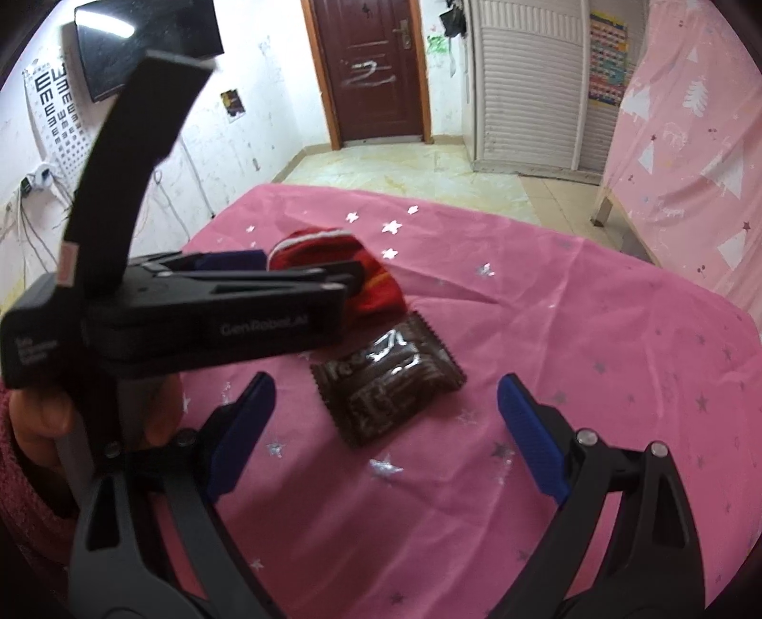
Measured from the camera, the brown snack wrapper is 12.6 centimetres away.
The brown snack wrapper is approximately 4.1 centimetres in width.
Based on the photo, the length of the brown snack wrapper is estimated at 6.1 centimetres.
